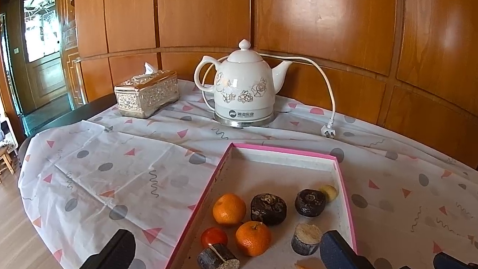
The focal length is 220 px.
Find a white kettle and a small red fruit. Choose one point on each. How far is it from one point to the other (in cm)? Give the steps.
White kettle: at (243, 87), depth ≈ 45.4 cm
Small red fruit: at (214, 237), depth ≈ 22.8 cm
Difference across the image ≈ 24.8 cm
Depth difference = 45.4 - 22.8 = 22.6 cm
Total distance = sqrt(difference across the image^2 + depth difference^2) = sqrt(24.8^2 + 22.6^2) = 33.6 cm
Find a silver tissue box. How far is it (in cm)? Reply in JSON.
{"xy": [147, 92], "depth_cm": 54.4}
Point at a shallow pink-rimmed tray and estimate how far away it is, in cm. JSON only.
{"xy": [283, 151], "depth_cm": 36.6}
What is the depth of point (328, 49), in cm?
45.2
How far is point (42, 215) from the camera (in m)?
0.284
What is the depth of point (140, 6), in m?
0.638
